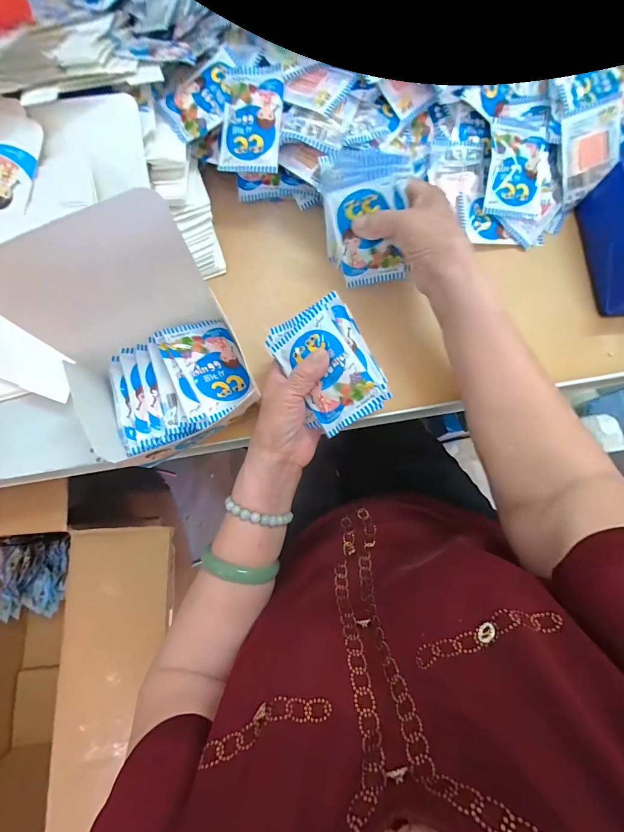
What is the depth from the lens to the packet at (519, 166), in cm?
40.7
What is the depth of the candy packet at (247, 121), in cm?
37.9
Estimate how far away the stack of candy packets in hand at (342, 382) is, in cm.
34.6
